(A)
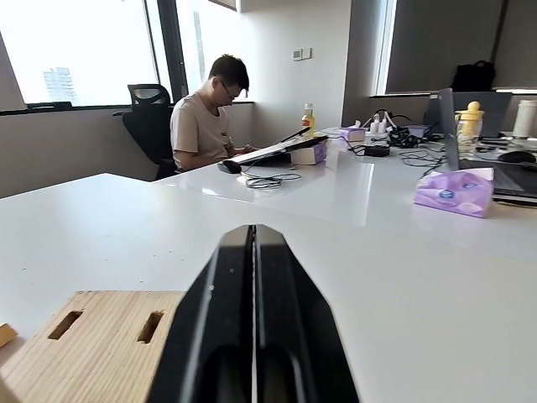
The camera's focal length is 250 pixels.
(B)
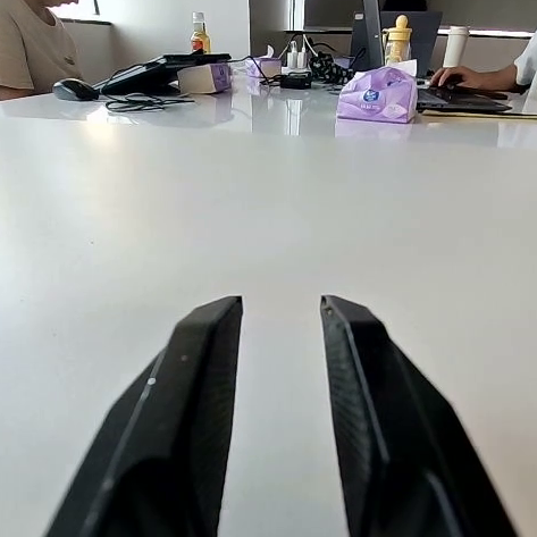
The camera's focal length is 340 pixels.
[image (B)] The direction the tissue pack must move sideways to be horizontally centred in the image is left.
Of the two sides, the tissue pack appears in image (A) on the right.
